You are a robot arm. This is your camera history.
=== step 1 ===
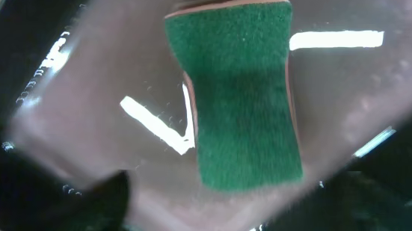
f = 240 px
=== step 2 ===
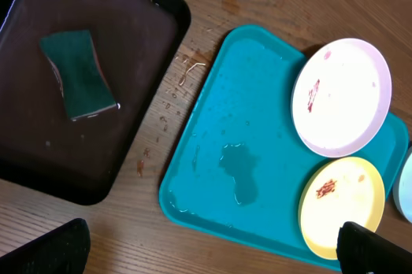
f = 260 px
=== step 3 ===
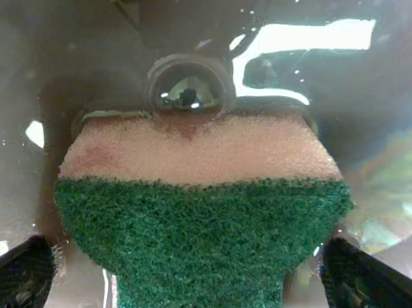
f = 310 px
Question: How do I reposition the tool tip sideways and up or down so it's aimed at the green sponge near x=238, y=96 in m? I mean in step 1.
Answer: Move 0.00 m to the right and 0.02 m up.

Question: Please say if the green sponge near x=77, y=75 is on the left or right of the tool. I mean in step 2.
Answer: I'd say left.

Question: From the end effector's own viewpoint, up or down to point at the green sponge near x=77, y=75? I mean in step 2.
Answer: Up, as the camera sees it.

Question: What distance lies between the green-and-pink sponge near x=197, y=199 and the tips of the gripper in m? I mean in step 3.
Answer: Distance is 0.04 m.

